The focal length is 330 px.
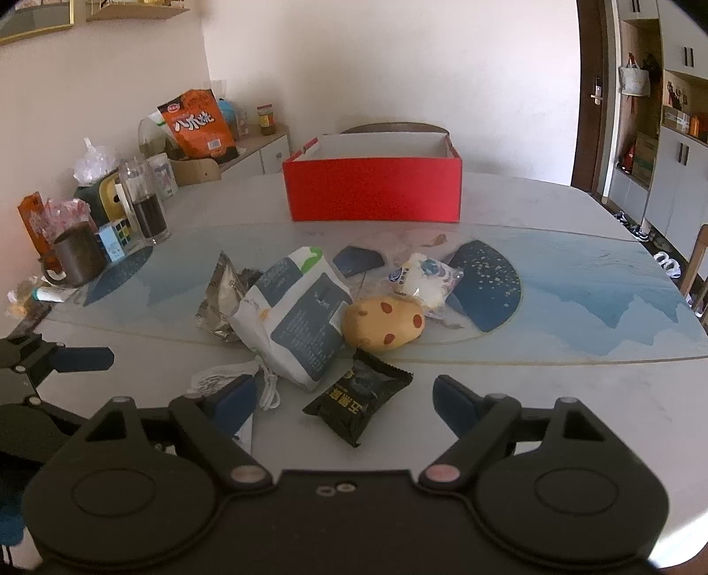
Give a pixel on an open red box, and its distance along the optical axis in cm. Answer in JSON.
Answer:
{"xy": [373, 190], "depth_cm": 48.3}

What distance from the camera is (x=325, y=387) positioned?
0.907 ft

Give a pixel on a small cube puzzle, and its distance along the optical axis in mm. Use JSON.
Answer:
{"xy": [116, 239], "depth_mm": 514}

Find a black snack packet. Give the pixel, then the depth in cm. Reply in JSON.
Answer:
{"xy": [358, 399], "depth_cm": 23.3}

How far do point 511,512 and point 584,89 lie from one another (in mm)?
3332

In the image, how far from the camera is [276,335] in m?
0.254

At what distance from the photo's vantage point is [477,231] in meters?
0.467

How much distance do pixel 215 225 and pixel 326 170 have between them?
24.6 centimetres

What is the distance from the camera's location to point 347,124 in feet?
4.068

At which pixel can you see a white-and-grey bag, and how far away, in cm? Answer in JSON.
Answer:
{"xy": [296, 318], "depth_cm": 27.5}

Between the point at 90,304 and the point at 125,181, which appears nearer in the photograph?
the point at 90,304

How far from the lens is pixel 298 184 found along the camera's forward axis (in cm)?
49.6

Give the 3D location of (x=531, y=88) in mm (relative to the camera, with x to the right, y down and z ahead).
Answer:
(743, -867, 963)

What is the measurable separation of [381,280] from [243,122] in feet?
4.159

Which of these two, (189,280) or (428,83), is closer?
(189,280)

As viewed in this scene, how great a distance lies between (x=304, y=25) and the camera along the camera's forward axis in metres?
0.971

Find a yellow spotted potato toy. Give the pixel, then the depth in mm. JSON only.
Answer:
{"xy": [382, 323], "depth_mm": 274}

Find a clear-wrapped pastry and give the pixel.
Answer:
[424,281]

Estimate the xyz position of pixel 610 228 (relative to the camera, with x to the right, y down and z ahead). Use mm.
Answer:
(497, -141, 464)

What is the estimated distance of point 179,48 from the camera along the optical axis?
0.905m

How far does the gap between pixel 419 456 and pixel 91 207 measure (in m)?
0.796

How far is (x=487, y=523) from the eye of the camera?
42 mm

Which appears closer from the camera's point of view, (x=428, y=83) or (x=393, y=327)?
(x=393, y=327)
